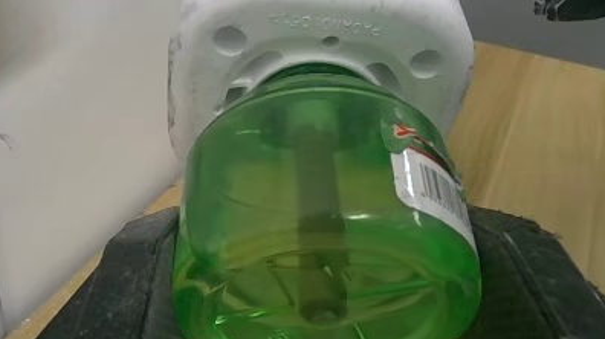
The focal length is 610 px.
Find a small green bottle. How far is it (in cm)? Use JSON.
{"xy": [329, 266], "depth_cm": 7.2}
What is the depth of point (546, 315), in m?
0.065
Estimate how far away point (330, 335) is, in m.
0.082
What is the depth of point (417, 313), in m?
0.079
